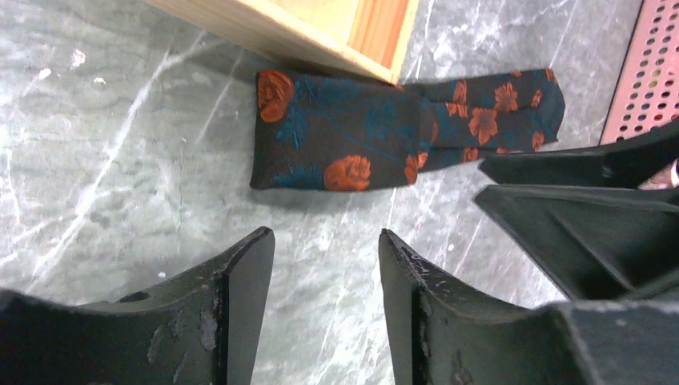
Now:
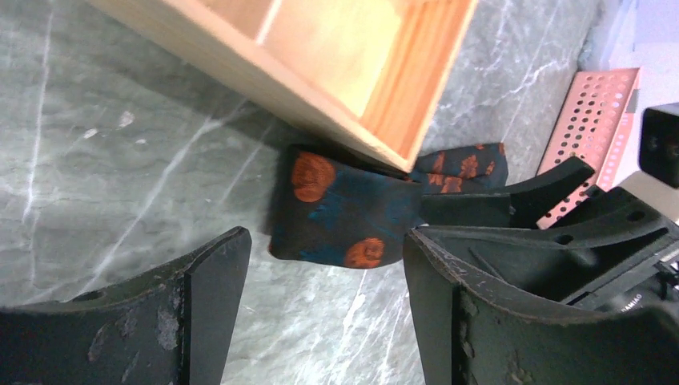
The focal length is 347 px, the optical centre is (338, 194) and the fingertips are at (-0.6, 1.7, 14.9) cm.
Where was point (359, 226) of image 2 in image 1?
[334, 142]
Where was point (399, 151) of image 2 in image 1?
[381, 61]
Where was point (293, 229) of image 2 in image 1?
[266, 156]
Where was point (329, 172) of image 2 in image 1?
[287, 84]
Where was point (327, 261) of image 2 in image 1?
[307, 185]
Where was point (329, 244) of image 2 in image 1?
[302, 165]
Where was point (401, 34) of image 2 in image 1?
out of view
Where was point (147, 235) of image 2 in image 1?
[125, 175]
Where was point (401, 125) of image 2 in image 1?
[383, 35]
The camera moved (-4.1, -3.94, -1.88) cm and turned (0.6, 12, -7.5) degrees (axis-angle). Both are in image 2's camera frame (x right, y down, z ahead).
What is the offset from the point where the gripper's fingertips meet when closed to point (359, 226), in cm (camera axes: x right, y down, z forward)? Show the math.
In image 1: (334, 142)
Lens distortion: small
Corrected for the turn = (334, 142) rotated by (-0.6, -12, 7.5) degrees = (267, 140)
Parallax in x = 267 − 359 = -92 px
Pixels from centre = 267 − 338 = -71 px
Depth = (focal length × move right − pixels from centre × move ahead) ÷ parallax = (347 × (-4.1) − (-71) × (-1.88)) ÷ (-92) = (-1422.7 − 133.48) ÷ (-92) = -1556.18 ÷ (-92) = 16.9 cm
Right of the camera = (x − centre x) × depth ÷ focal length = (359 − 338) × 16.9 ÷ 347 = 1.0 cm
Down from the camera = (y − centre y) × depth ÷ focal length = (226 − 194) × 16.9 ÷ 347 = 1.6 cm
From the fingertips = (right, down, depth) − fingertips = (1.0, 1.6, 16.9) − (-0.6, 1.7, 14.9) = (1.6, -0.1, 2.0) cm
If I closed now, would that point be between the fingertips? maybe
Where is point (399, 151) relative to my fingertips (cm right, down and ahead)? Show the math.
In image 1: (381, 61)
Lens distortion: small
Corrected for the turn = (381, 61) rotated by (-0.6, -12, 7.5) degrees = (325, 68)
Parallax in y = 68 − 151 = -83 px
Pixels from centre = 68 − 194 = -126 px
Depth = (focal length × move down − pixels from centre × move ahead) ÷ parallax = (347 × (-3.94) − (-126) × (-1.88)) ÷ (-83) = (-1367.18 − 236.88) ÷ (-83) = -1604.06 ÷ (-83) = 19.3 cm
Right of the camera = (x − centre x) × depth ÷ focal length = (399 − 338) × 19.3 ÷ 347 = 3.4 cm
Down from the camera = (y − centre y) × depth ÷ focal length = (151 − 194) × 19.3 ÷ 347 = -2.4 cm
From the fingertips = (right, down, depth) − fingertips = (3.4, -2.4, 19.3) − (-0.6, 1.7, 14.9) = (4.0, -4.1, 4.4) cm
If I closed now, would that point be between the fingertips? no
